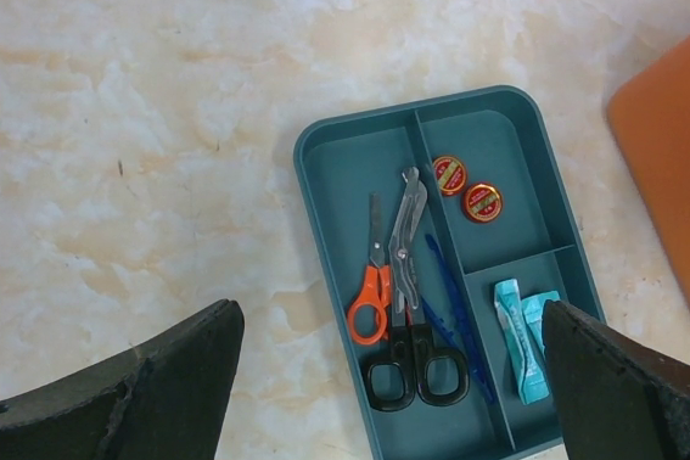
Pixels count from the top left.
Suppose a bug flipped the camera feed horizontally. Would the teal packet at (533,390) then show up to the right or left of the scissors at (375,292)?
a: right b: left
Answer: b
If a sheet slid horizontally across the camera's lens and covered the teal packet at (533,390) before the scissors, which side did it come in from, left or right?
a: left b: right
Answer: b
